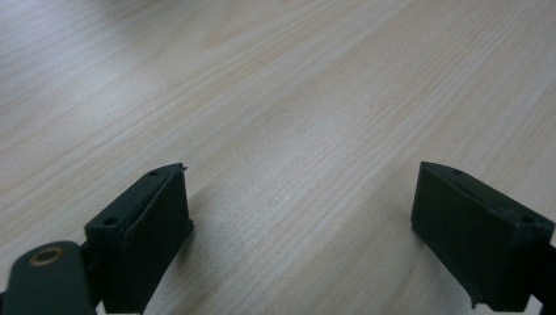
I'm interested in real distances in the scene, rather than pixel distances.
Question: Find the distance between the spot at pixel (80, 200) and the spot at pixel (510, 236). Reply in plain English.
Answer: Close to 13.1 cm.

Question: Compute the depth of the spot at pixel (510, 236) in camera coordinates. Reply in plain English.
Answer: Its depth is about 5.8 cm.

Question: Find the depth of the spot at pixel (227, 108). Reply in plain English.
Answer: About 12.8 cm from the camera.

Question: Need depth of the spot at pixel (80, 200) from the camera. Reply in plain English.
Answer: Its depth is about 10.6 cm.

